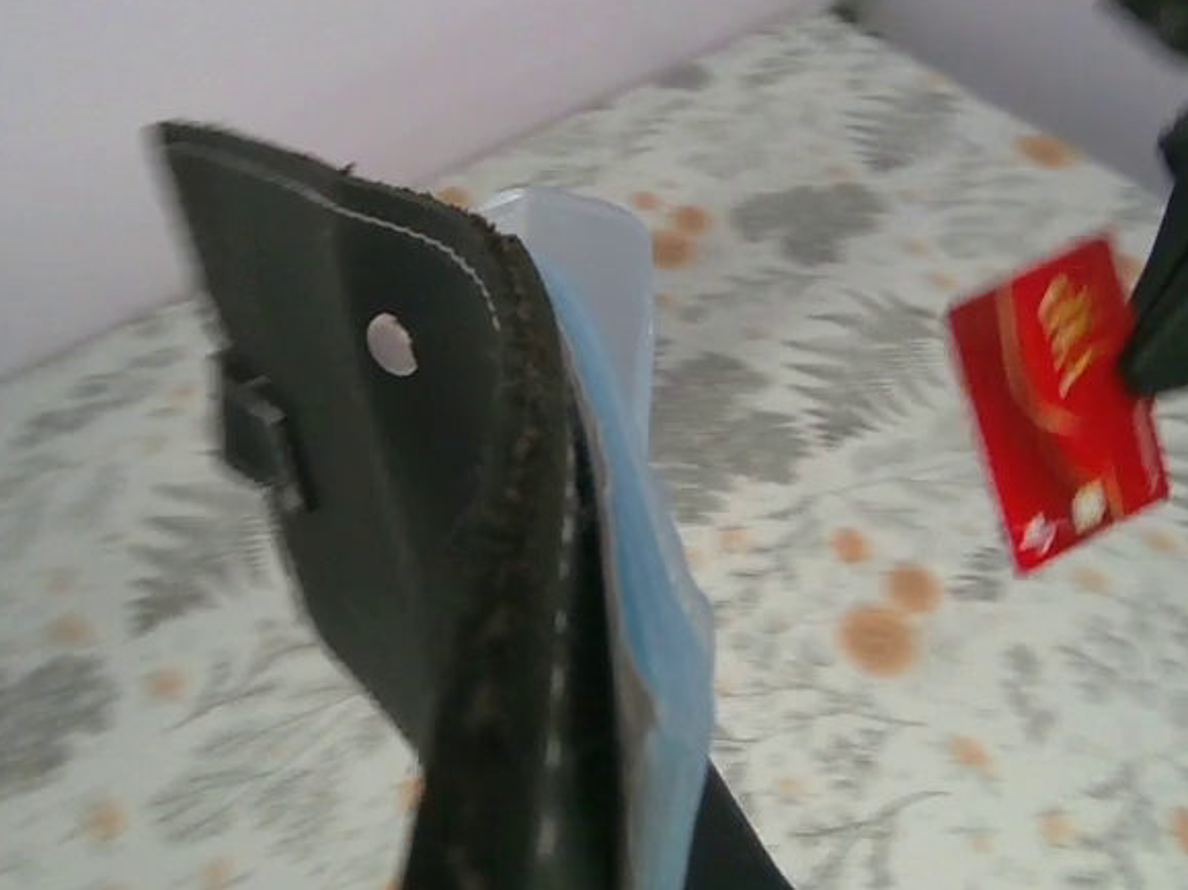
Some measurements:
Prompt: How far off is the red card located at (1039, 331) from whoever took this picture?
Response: I'd estimate 23.6 cm.

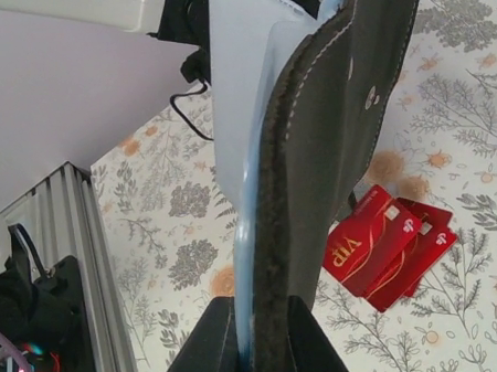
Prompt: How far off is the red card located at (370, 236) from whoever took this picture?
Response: I'd estimate 40.7 cm.

